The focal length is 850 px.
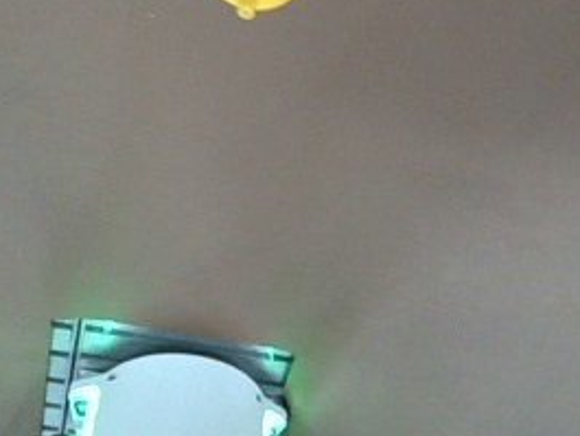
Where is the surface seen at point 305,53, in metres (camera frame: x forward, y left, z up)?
(0.512, -0.010, 0.100)

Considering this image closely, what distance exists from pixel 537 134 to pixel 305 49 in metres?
0.167

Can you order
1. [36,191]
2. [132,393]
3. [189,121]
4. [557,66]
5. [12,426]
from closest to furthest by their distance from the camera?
[557,66], [189,121], [36,191], [132,393], [12,426]

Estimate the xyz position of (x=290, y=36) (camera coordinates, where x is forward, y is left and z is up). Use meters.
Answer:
(0.503, 0.000, 0.109)

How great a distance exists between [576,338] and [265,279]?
0.882 feet

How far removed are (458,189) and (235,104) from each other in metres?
0.168

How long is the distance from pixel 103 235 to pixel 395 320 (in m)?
0.238

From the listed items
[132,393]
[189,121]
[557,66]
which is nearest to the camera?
[557,66]

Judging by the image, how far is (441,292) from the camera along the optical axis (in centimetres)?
66.4

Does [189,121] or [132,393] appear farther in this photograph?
[132,393]

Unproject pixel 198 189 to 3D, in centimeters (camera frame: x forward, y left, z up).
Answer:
(59.3, 6.2, 2.0)

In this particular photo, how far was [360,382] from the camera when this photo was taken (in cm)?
74.8

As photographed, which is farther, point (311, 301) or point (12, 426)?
point (12, 426)

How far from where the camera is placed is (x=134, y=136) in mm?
562

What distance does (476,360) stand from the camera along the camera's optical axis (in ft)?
2.380

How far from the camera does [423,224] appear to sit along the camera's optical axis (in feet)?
2.006

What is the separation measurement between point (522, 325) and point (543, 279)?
0.057 m

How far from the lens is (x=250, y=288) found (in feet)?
2.176

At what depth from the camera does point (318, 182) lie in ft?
1.922

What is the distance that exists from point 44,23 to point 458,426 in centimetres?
52.2

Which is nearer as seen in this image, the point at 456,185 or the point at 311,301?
the point at 456,185

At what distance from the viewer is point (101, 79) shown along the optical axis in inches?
20.91

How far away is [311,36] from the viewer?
1.649 ft
